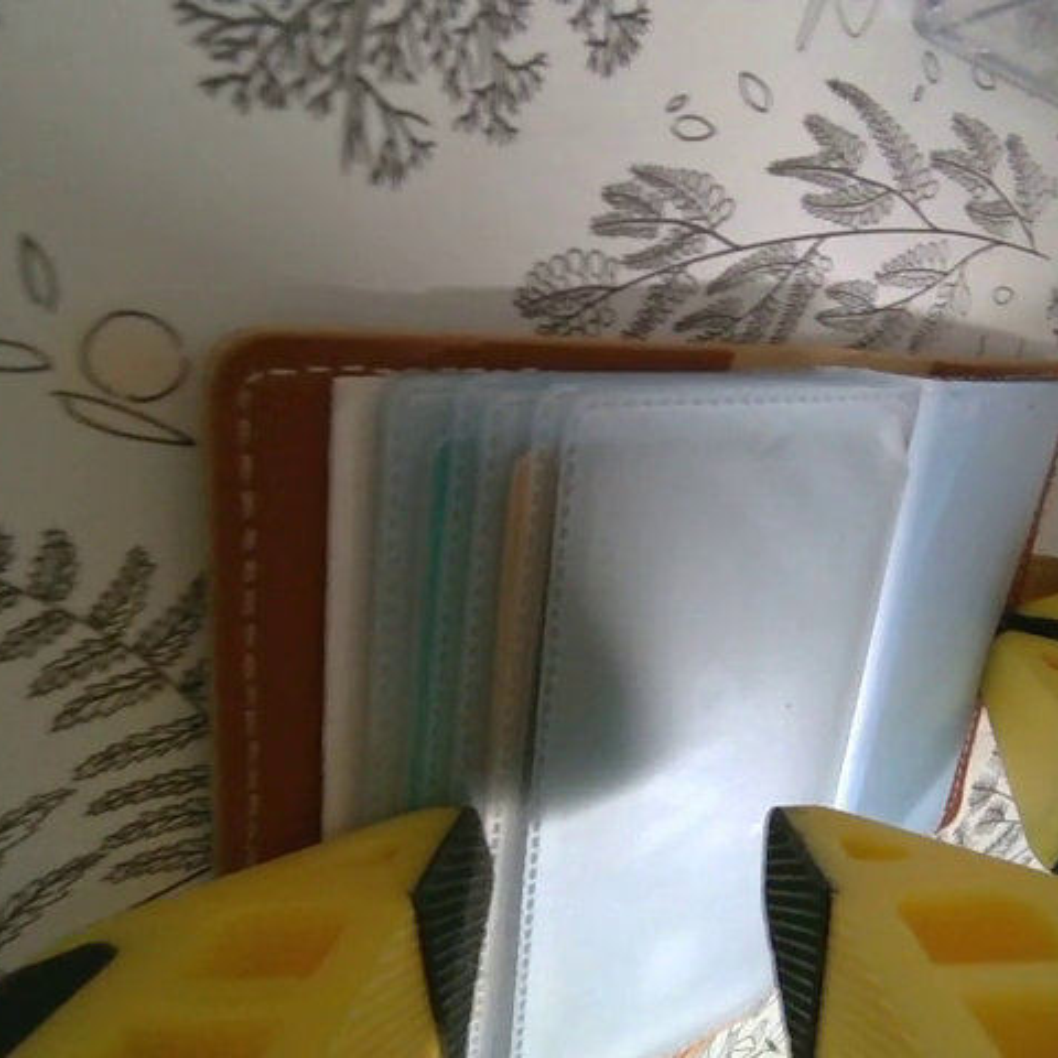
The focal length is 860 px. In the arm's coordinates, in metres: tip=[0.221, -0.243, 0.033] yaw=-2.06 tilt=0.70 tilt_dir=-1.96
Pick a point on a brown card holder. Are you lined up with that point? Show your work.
Brown card holder: at (272, 380)
Where the gripper would land if it went straight down: (580, 807)
Offset right in the picture ≈ -0.023 m
Offset up in the picture ≈ 0.052 m
Picture right, in the arm's axes = (cos(yaw), sin(yaw)) = (cos(-2.06), sin(-2.06)) = (-0.470, -0.883)
Picture up, in the arm's axes = (-sin(yaw), cos(yaw)) = (0.883, -0.470)
Move = offset right × picture right + offset up × picture up = -0.023 × (-0.470, -0.883) + 0.052 × (0.883, -0.470) = (0.057, -0.004) m
New position = tip + move = (0.221, -0.243) + (0.057, -0.004) = (0.278, -0.247) m
Distance to move = √(0.057² + (-0.004)²) = 0.057 m
Lined up (within 0.02 m)? 0.057 ≥ 0.02, so no
